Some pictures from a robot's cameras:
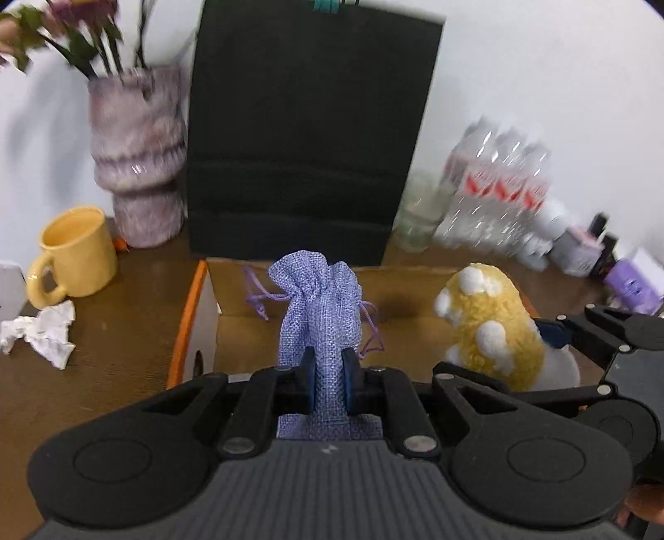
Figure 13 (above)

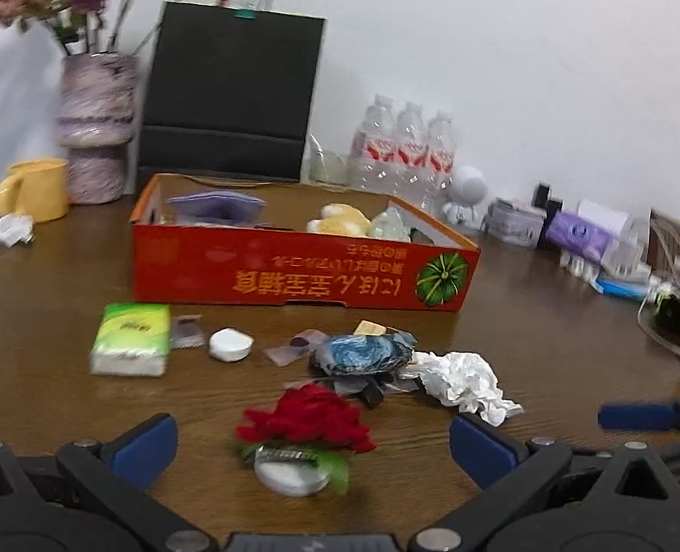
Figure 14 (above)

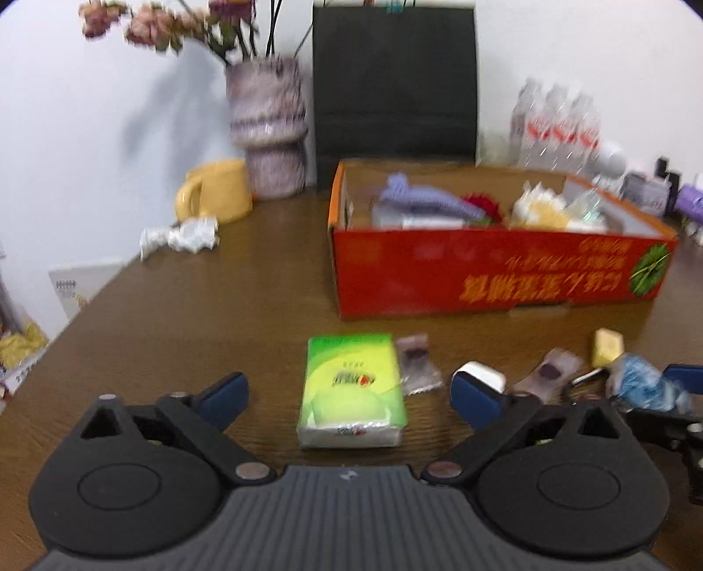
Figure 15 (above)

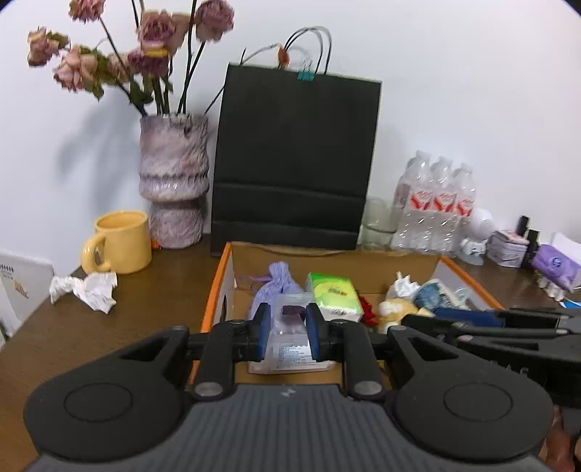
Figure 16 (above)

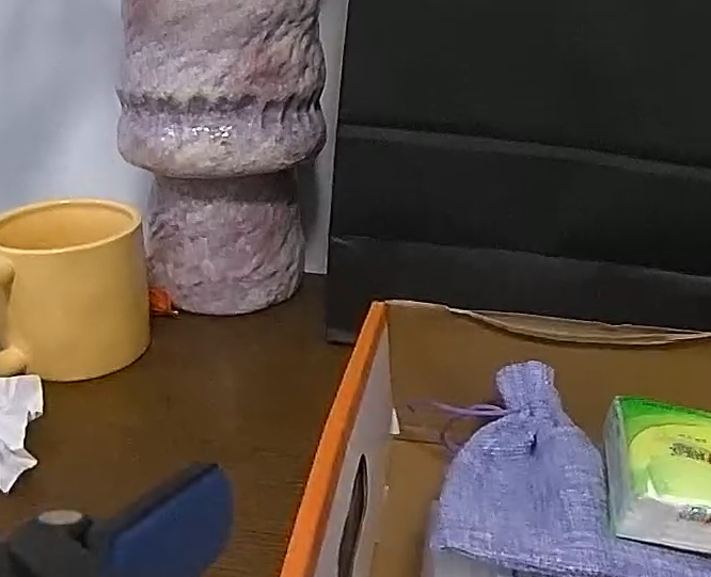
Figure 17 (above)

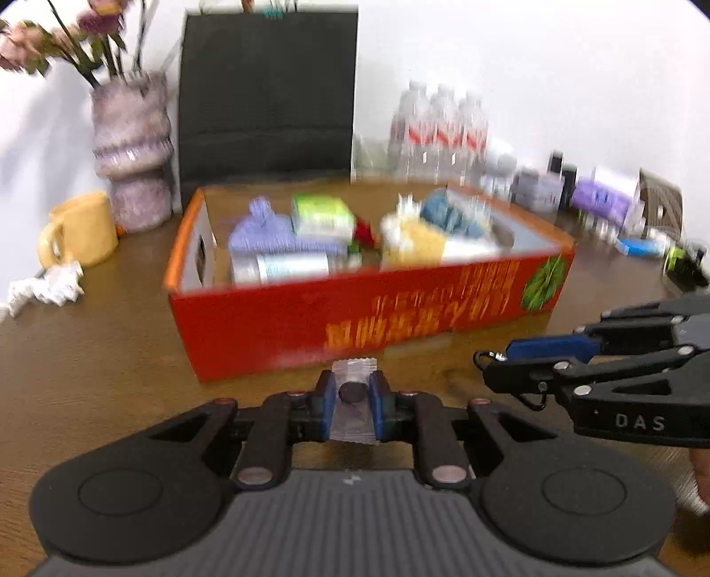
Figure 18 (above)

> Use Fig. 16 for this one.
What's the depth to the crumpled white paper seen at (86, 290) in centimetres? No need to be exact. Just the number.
29
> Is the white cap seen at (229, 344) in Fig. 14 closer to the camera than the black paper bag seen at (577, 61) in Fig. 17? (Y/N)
Y.
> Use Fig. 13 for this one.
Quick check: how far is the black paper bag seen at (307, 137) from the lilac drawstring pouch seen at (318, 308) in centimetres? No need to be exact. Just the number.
22
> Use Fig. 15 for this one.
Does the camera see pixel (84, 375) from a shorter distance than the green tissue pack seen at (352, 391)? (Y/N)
N.
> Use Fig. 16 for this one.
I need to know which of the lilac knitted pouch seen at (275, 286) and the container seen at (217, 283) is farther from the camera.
lilac knitted pouch
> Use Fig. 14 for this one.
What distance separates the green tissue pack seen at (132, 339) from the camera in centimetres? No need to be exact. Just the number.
25
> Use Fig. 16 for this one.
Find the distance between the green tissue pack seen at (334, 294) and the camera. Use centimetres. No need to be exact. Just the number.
26
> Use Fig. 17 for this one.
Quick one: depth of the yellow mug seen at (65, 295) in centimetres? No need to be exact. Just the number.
40
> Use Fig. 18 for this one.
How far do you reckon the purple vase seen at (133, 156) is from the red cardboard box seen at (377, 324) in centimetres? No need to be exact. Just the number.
41
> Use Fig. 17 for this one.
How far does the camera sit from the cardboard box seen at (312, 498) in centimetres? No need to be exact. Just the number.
22
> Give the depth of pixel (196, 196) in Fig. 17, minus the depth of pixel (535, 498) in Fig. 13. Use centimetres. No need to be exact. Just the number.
44
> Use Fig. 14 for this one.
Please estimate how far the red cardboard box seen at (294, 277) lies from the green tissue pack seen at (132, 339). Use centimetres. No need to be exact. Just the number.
15
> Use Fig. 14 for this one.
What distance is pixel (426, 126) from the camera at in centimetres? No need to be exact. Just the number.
78
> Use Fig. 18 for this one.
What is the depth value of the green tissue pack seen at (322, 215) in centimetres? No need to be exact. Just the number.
27
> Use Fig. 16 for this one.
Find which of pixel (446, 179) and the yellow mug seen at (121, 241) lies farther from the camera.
pixel (446, 179)
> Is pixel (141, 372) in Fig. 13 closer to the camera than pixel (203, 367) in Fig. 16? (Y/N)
N.
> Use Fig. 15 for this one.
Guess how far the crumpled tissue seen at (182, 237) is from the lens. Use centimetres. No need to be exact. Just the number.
36
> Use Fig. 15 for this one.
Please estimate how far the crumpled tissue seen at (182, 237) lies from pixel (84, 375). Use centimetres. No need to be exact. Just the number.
22
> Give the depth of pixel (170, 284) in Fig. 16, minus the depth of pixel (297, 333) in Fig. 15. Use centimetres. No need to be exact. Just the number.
14
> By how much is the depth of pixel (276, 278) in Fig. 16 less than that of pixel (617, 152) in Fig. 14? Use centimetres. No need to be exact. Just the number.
60
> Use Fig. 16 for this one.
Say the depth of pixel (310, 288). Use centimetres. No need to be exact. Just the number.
28
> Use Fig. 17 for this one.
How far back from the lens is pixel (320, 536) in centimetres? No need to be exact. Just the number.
21
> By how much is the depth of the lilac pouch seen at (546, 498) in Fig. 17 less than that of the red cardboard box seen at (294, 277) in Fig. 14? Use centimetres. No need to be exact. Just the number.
12
